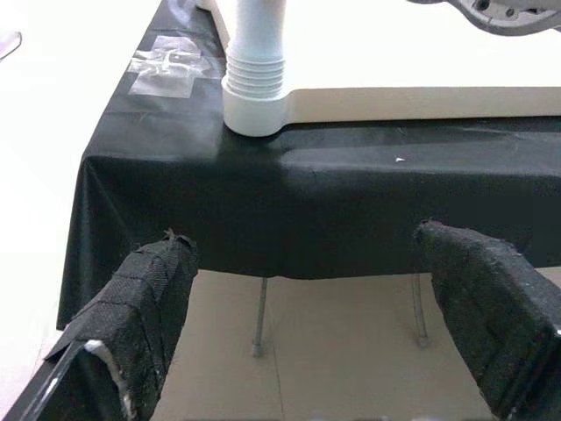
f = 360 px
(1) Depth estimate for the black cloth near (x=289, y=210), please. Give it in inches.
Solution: approximately 10.4in
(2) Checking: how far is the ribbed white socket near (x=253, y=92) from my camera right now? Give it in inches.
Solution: approximately 10.1in
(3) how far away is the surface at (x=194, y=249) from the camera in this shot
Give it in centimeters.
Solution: approximately 9.8cm
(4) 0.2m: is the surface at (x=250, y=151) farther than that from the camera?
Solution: yep
